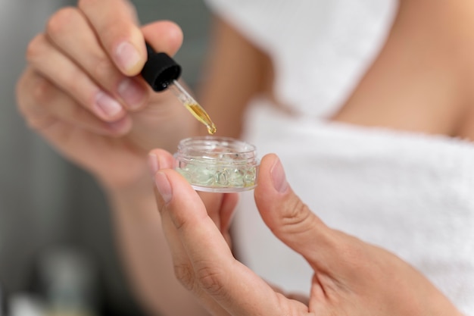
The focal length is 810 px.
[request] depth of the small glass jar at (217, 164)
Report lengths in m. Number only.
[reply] 0.371
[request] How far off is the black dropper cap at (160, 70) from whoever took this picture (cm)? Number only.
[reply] 39.6
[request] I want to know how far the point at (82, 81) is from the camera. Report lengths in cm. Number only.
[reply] 43.2
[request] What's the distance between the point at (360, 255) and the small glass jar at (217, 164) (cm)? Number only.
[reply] 7.6
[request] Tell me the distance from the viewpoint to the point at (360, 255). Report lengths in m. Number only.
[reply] 0.358
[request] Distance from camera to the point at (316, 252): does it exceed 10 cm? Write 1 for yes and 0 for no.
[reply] 1
